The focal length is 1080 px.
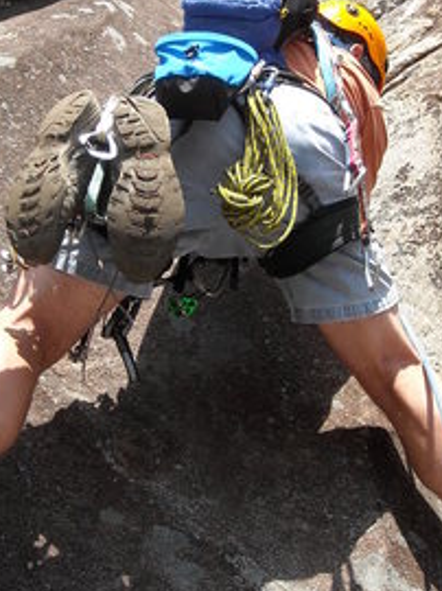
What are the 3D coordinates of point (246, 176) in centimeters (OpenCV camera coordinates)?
(9, -43, 384)

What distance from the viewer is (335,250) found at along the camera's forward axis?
4.18 meters

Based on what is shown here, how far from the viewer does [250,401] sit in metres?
4.84

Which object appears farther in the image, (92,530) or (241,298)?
(241,298)

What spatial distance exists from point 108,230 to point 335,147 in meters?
1.09

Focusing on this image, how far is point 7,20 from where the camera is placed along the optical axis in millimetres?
6259

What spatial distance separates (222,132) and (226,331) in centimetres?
142

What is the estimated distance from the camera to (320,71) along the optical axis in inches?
173

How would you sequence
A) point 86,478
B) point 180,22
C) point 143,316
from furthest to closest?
point 180,22
point 143,316
point 86,478

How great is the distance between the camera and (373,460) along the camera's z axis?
15.2 feet

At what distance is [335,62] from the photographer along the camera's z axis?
182 inches

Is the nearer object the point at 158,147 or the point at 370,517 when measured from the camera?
the point at 158,147

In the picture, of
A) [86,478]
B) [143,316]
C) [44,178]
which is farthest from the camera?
[143,316]

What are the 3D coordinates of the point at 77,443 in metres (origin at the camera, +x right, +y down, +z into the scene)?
(-0.56, 0.57, 4.34)

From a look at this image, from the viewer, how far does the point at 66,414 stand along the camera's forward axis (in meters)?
4.43

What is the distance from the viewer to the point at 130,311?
13.9 feet

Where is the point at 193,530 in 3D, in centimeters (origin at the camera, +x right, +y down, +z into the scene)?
(-10, 88, 419)

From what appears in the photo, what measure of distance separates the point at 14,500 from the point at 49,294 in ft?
2.52

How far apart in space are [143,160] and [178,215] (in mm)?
222

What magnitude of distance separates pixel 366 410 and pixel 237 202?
1.50 meters

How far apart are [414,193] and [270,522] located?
2.18 metres

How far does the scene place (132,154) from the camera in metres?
3.60

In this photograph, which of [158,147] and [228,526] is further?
[228,526]
